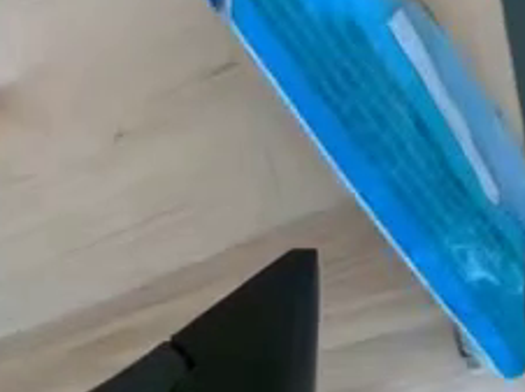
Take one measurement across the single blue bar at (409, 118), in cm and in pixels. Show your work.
Real span ≈ 3.4 cm
Edges: (337, 172), (469, 74)
Span in the image = √((469 − 337)² + (172 − 74)²) = 164 px
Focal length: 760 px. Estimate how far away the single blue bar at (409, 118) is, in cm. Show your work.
Depth = focal length × real span / span in the image = 760 × 3.4 / 164 = 15.8 cm
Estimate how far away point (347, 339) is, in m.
0.192
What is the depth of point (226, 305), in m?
0.084
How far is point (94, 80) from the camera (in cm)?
15.7
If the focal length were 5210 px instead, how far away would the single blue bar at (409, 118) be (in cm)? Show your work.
Depth = focal length × real span / span in the image = 5210 × 3.4 / 164 = 108.0 cm
